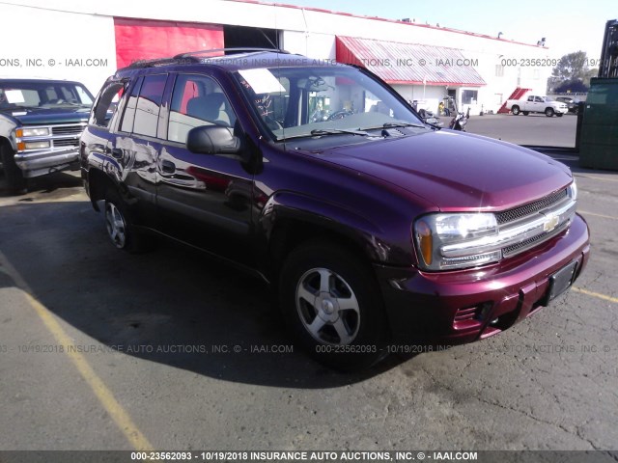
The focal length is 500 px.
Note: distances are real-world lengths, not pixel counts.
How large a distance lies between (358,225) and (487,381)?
4.28ft

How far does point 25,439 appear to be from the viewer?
8.73ft

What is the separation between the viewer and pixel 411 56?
36.0 metres

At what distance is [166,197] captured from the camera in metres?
4.17

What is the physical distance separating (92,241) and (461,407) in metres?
4.82

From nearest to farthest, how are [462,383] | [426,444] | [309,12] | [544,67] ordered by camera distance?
1. [426,444]
2. [462,383]
3. [309,12]
4. [544,67]

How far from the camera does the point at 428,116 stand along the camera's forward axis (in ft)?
15.6

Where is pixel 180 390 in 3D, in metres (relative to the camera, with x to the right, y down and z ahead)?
(-0.78, 0.97, 3.06)

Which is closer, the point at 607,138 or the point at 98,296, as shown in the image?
the point at 98,296

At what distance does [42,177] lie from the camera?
35.2 feet

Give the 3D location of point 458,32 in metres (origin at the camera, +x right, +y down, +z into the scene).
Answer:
(12.00, -16.04, 40.53)

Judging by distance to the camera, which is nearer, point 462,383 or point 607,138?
point 462,383

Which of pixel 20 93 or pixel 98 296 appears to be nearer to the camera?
pixel 98 296

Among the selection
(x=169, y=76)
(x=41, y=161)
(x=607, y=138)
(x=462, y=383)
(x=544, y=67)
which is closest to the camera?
(x=462, y=383)

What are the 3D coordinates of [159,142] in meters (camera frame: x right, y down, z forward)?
(-1.24, -0.74, 4.18)

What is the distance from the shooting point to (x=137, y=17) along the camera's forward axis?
21.6m

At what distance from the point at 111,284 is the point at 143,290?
41cm

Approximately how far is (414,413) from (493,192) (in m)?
1.29

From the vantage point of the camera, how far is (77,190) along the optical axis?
9.22 meters

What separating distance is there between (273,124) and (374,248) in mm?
1295

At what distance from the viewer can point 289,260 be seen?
3168 mm

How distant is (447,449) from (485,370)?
800 millimetres

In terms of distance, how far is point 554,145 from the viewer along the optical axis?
17.1 meters
